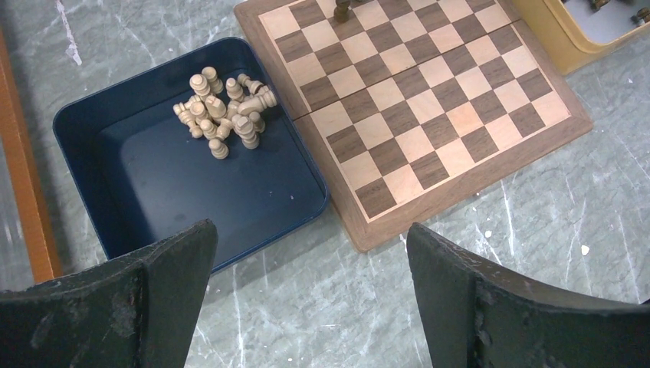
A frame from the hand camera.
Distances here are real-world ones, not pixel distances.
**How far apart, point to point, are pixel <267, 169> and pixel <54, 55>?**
10.2 inches

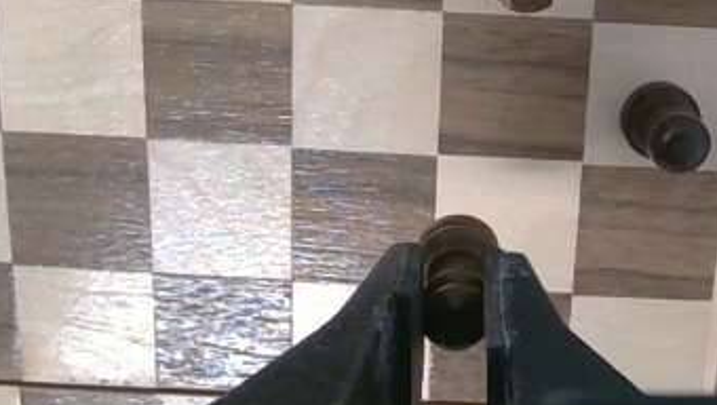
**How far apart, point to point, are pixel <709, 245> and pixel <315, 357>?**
4.7 inches

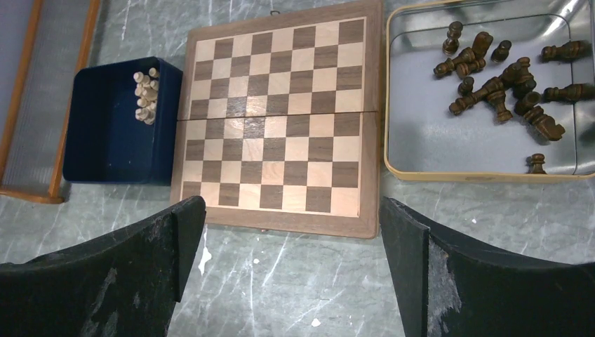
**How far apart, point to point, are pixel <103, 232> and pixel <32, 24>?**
18.2 inches

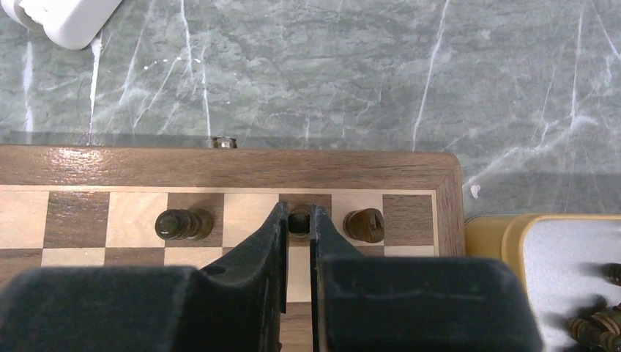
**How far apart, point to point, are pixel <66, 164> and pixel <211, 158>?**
3.1 inches

